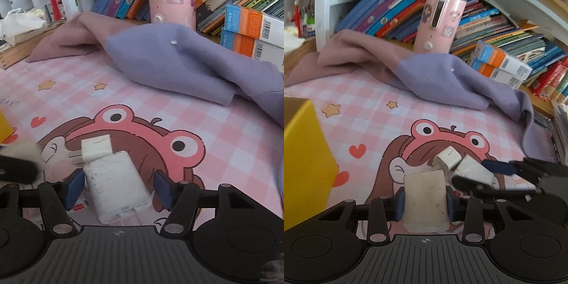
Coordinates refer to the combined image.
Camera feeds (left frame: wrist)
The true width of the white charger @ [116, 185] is four centimetres.
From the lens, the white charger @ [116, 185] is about fourteen centimetres away.
